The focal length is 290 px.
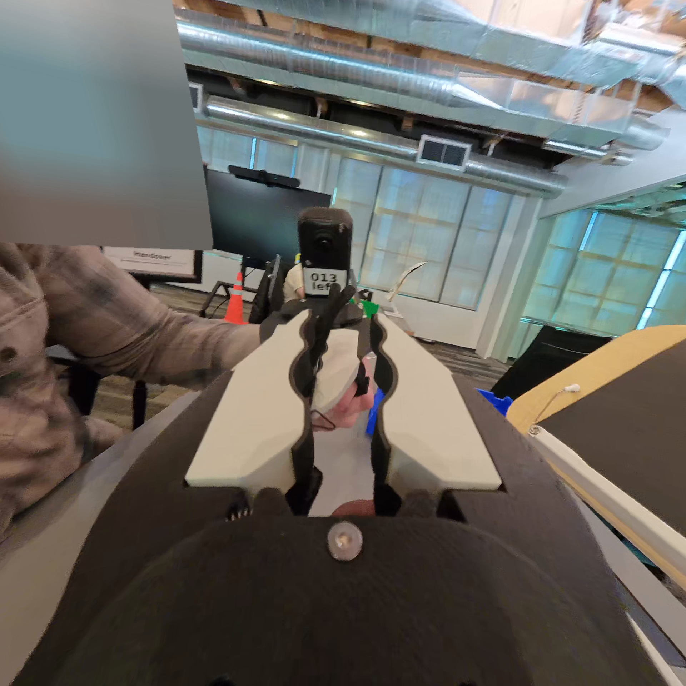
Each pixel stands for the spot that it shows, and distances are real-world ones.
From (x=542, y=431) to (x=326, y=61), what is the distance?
141.45 inches

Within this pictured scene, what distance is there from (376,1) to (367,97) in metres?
0.91

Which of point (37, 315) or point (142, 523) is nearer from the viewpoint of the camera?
point (142, 523)

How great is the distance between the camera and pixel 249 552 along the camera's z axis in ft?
0.16

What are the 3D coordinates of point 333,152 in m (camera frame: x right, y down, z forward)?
(-0.160, -3.105, 4.679)

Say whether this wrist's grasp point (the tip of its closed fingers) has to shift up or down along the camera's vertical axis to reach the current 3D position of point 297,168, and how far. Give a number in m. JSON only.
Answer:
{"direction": "up", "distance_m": 2.821}

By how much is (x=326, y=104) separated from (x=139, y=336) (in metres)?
5.01

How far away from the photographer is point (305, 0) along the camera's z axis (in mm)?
2096

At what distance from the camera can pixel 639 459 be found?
0.25m

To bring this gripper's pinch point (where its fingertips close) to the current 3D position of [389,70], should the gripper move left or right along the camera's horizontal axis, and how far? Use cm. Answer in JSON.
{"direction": "right", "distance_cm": 43.4}

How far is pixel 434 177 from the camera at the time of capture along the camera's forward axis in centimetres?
480.6

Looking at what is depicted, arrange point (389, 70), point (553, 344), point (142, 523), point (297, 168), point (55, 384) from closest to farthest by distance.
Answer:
point (142, 523) < point (55, 384) < point (553, 344) < point (389, 70) < point (297, 168)

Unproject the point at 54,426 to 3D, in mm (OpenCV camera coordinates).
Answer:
(-311, 91, 311)

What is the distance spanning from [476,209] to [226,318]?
4.42m

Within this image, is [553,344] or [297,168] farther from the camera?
[297,168]

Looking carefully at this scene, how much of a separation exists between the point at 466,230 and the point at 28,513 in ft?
18.75

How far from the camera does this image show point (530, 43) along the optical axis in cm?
207.1

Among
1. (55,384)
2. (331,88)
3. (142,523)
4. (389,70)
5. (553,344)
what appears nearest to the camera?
(142,523)

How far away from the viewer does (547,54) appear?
83.81 inches

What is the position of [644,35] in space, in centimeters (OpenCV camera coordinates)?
(195.8, -200.0, 187.0)

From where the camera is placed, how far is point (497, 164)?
13.323ft

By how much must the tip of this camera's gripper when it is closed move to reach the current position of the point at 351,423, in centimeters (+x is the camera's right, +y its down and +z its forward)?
(0.7, 9.0, 11.8)

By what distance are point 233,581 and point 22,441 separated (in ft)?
1.20

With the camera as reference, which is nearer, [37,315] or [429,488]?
[429,488]

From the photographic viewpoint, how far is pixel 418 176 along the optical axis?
15.779ft

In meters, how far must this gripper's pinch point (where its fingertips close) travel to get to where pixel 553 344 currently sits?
1.26

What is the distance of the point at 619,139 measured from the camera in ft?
9.37
